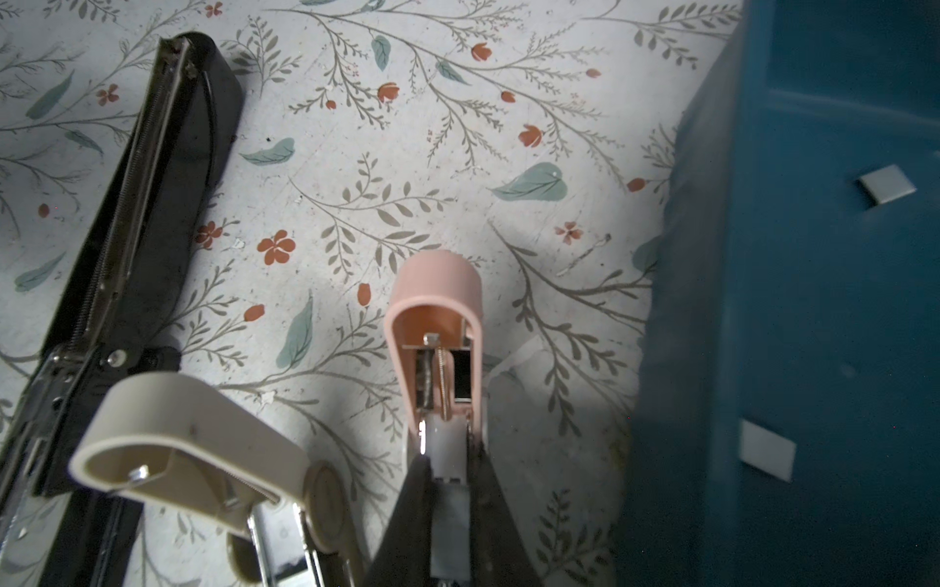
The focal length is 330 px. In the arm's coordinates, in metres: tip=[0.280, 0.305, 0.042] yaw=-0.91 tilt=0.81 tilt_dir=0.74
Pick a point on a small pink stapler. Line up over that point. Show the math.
Small pink stapler: at (452, 541)
Spot straight below the gripper: (449, 470)
Error right in the image ≈ 0.001 m
Error up in the image ≈ -0.015 m
Image right, in the arm's axes = (cos(yaw), sin(yaw)) = (cos(-0.91), sin(-0.91)) = (0.614, -0.790)
Image up, in the arm's axes = (-sin(yaw), cos(yaw)) = (0.790, 0.614)
Move = error right × image right + error up × image up = 0.001 × (0.614, -0.790) + (-0.015) × (0.790, 0.614) = (-0.011, -0.010) m
Target = tip + move = (0.280, 0.305) + (-0.011, -0.010) = (0.269, 0.295) m
Distance to move = √((-0.011)² + (-0.010)²) = 0.015 m
Lined up already (within 0.02 m)? 0.015 < 0.02, so yes
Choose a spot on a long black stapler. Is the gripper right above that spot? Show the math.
Long black stapler: at (66, 527)
Spot straight below the gripper: (449, 470)
Error right in the image ≈ -0.132 m
Error up in the image ≈ -0.019 m
Image right, in the arm's axes = (cos(yaw), sin(yaw)) = (cos(-0.91), sin(-0.91)) = (0.614, -0.790)
Image up, in the arm's axes = (-sin(yaw), cos(yaw)) = (0.790, 0.614)
Move = error right × image right + error up × image up = -0.132 × (0.614, -0.790) + (-0.019) × (0.790, 0.614) = (-0.096, 0.093) m
Target = tip + move = (0.280, 0.305) + (-0.096, 0.093) = (0.184, 0.398) m
Distance to move = √((-0.096)² + 0.093²) = 0.134 m
Lined up (within 0.02 m)? 0.134 ≥ 0.02, so no
